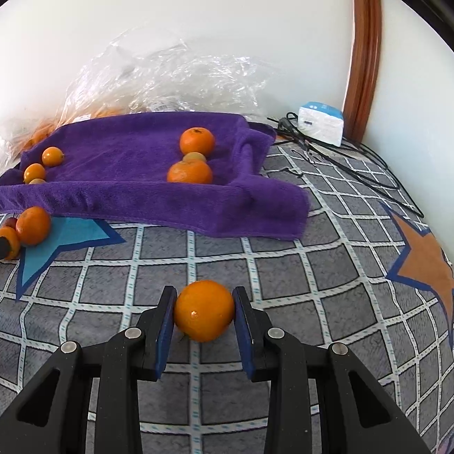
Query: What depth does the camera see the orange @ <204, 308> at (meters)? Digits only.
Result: 0.097
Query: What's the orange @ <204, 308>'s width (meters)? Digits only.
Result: 0.028
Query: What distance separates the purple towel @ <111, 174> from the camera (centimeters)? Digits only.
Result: 22.8
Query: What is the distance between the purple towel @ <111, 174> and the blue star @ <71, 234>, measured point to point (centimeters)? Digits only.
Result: 9.2
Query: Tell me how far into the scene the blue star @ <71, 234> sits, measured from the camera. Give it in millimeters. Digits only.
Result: 173
